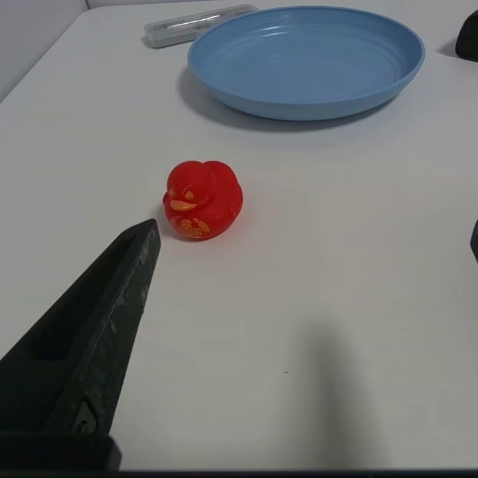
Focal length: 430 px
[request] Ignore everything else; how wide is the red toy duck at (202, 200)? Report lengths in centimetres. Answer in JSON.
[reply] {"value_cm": 4.4}
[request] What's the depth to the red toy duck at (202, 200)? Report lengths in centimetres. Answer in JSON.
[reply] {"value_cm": 23.1}
